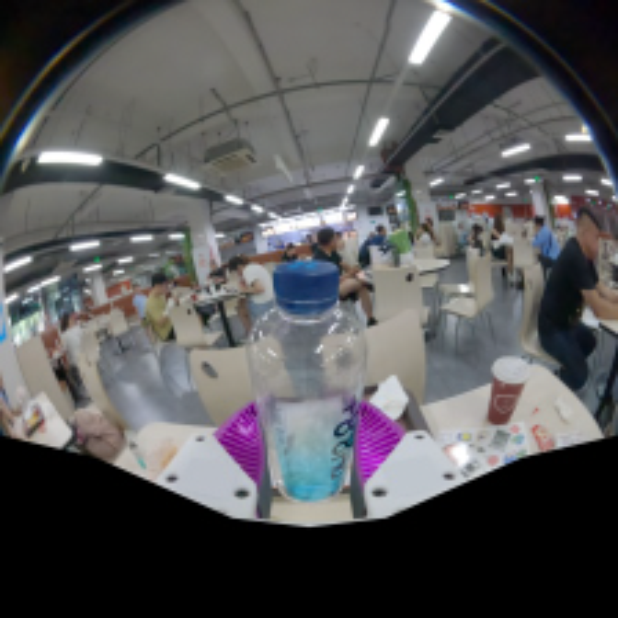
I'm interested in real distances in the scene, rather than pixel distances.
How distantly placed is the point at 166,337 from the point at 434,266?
2.924 m

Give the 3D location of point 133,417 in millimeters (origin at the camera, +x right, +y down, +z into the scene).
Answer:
(-1890, 1180, 1825)

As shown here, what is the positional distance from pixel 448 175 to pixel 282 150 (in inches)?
204.36

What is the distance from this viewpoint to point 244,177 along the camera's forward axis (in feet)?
18.180

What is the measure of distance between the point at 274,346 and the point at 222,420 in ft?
2.879

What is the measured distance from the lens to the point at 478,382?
148.3 cm

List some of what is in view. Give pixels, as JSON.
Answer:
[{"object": "brown paper cup", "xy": [509, 390]}, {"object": "white table", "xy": [553, 415]}, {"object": "clear water bottle", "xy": [307, 373]}]

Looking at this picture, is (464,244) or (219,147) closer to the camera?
(219,147)

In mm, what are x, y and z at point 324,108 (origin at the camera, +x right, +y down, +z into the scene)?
(238, -3469, 3105)

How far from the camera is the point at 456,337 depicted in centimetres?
219.6

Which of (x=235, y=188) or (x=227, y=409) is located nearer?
(x=227, y=409)

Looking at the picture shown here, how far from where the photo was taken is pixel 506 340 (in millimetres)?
1828

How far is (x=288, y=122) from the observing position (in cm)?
318.7

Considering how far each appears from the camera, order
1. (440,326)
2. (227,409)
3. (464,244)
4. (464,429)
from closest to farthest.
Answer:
1. (464,429)
2. (227,409)
3. (440,326)
4. (464,244)

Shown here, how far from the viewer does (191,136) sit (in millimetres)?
3010

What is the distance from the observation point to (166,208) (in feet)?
18.585

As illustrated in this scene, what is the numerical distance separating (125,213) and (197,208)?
232.8 cm

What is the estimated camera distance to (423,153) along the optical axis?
16.007ft
